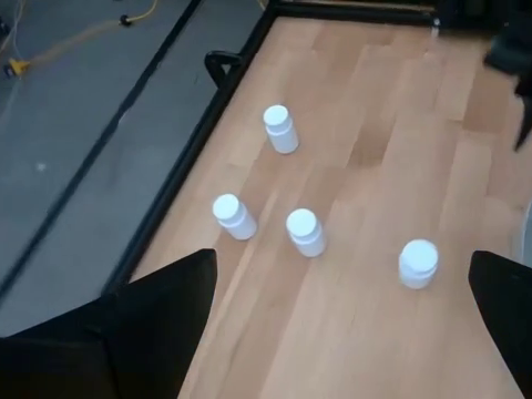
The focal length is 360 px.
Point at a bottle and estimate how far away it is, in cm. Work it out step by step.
Pixel: (235, 220)
Opposite edges: (224, 227), (245, 206)
Apparent span = sqrt((245 - 224)^2 + (227 - 206)^2) = 30 px
Real span: about 3.8 cm
Depth = focal length * real span / apparent span = 360 * 3.8 / 30 = 45.6 cm
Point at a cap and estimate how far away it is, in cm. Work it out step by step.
Pixel: (277, 118)
Opposite edges: (272, 106), (281, 132)
Apparent span = sqrt((281 - 272)^2 + (132 - 106)^2) = 28 px
Real span: about 4.0 cm
Depth = focal length * real span / apparent span = 360 * 4.0 / 28 = 51.4 cm
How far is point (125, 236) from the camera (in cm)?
164.2
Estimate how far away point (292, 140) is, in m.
0.542
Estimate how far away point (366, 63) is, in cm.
61.8
